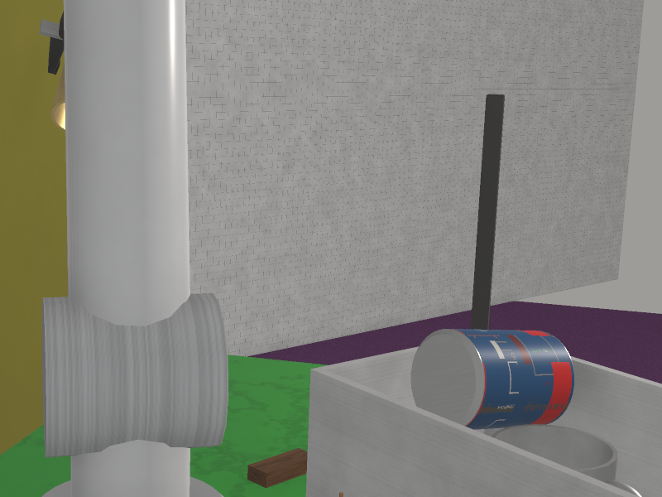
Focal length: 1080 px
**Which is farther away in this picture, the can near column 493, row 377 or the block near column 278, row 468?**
the block

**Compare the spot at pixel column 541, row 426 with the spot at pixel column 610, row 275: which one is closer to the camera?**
the spot at pixel column 541, row 426

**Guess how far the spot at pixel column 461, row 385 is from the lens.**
77.0 cm

